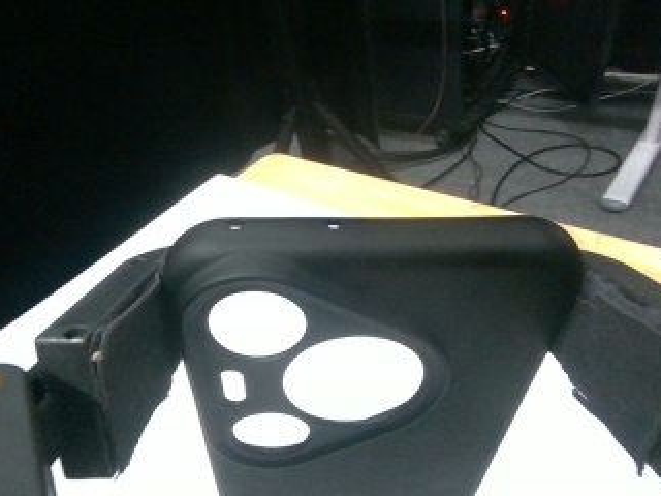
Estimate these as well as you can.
What's the distance from my viewpoint to the black phone case seen at (368, 311)? Answer: Around 0.081 m.
Which is the more faraway one, point (372, 308) or point (414, 44)? Answer: Point (414, 44).
Report the point-to-point distance between the black phone case seen at (368, 311) and point (414, 44). Answer: Around 1.504 m.
How far are point (509, 226) and point (490, 242) from each other? Answer: Around 0.005 m.
What's the distance to point (141, 178) from the camera position? Answer: Around 1.199 m.
How far away from the viewer does point (205, 162) sit? Answer: Around 1.379 m.
